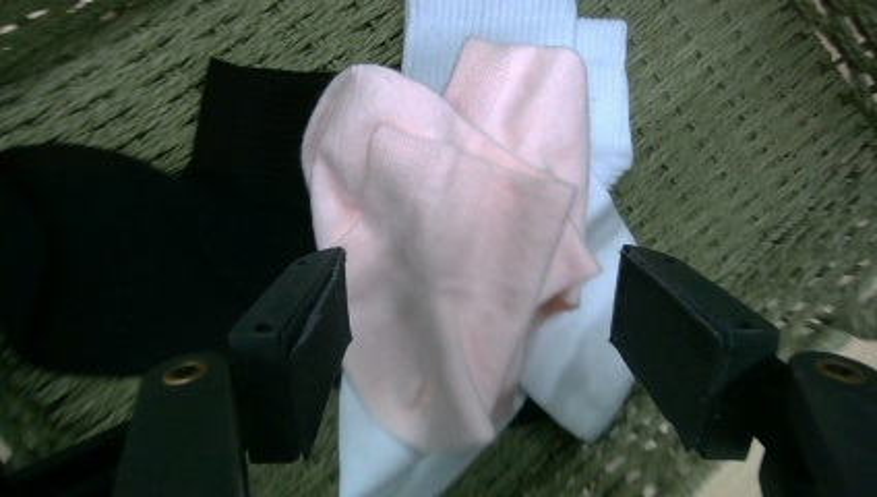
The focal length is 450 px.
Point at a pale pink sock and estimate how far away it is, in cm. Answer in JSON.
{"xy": [445, 216], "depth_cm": 12.6}
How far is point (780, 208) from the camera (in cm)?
22.0
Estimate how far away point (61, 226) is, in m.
0.155
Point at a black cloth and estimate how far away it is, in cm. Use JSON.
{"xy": [143, 253], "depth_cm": 15.6}
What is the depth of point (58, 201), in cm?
15.4
